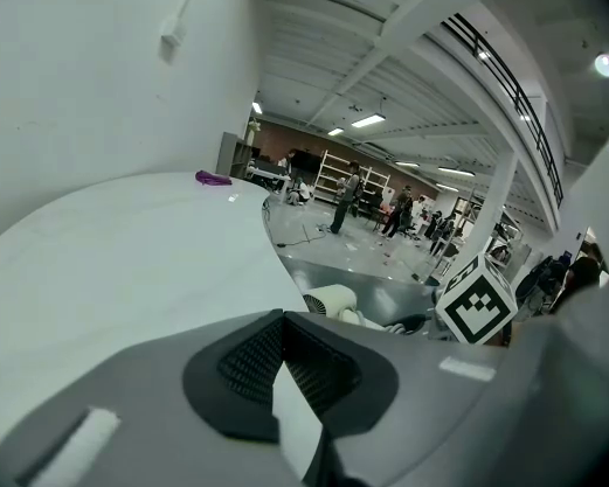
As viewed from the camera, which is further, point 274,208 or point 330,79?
point 274,208

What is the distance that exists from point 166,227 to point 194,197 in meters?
0.222

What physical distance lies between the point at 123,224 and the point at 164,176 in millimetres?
460

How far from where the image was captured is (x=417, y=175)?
16.227 feet

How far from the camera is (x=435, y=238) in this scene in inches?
178.79

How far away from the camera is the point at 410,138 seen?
367.6cm

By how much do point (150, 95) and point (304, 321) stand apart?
0.848 m

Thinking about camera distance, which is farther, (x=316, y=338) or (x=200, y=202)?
(x=200, y=202)

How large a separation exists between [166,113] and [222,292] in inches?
33.02

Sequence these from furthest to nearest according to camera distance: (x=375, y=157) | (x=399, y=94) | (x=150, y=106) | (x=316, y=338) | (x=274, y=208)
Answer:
1. (x=375, y=157)
2. (x=274, y=208)
3. (x=399, y=94)
4. (x=150, y=106)
5. (x=316, y=338)

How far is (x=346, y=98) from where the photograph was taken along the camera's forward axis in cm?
295.0

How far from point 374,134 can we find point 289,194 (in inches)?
120.18

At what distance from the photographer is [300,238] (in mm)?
3151

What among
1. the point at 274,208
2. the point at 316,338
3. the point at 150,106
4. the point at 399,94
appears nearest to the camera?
the point at 316,338

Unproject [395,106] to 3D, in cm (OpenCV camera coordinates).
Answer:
(184.0, -253.9, 265.9)

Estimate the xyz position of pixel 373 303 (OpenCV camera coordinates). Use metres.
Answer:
(0.769, 0.664, 1.902)

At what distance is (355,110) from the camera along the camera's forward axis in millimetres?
3239

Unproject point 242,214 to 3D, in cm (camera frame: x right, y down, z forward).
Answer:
(-18.3, -8.6, 49.5)

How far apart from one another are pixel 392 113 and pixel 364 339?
4.398 meters

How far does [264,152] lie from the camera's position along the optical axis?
463.5 cm

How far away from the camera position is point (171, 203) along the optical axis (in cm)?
38.4

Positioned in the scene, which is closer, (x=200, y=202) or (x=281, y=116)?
(x=200, y=202)

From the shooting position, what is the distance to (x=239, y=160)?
168.2cm
